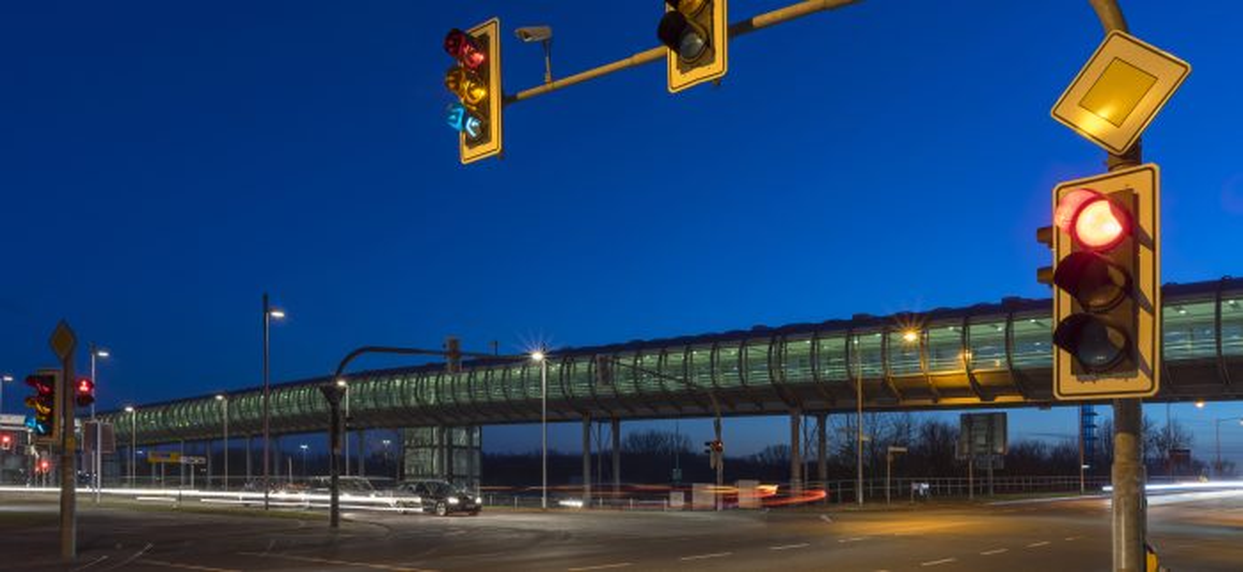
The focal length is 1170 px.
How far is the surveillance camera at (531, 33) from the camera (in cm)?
1030.5
